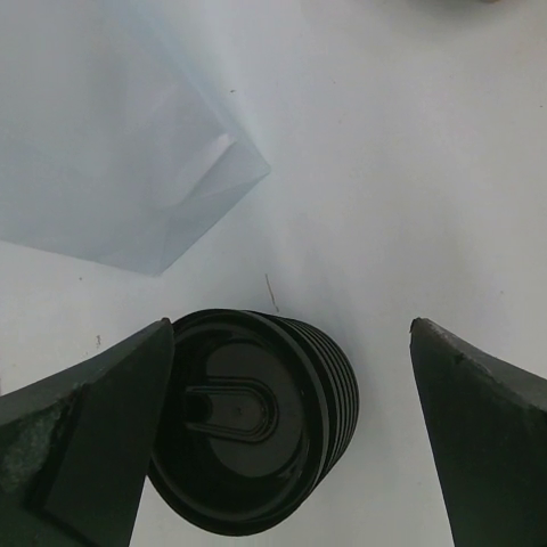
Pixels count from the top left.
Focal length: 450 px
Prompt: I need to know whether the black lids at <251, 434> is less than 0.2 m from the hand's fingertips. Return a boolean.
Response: true

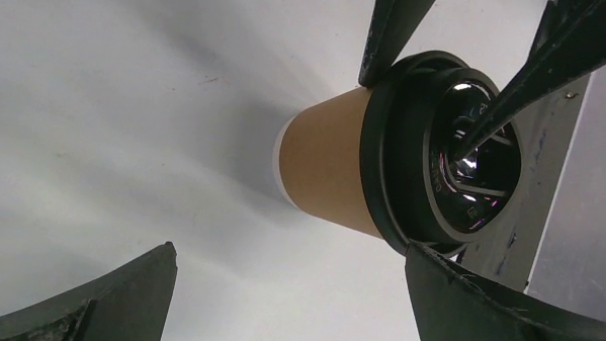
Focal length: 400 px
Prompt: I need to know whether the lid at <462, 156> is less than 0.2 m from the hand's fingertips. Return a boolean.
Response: true

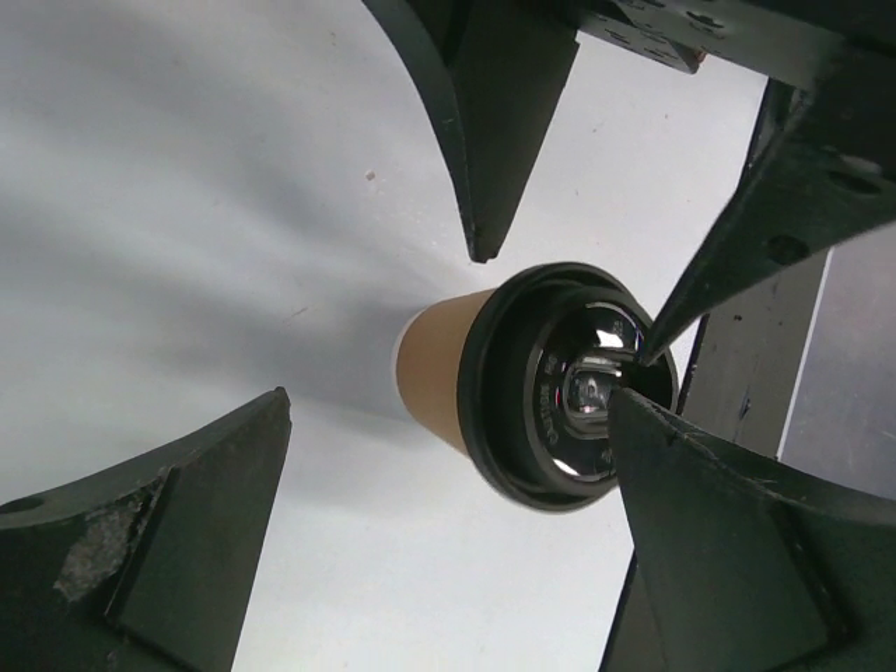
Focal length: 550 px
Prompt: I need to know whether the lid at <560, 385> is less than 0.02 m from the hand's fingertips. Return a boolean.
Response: false

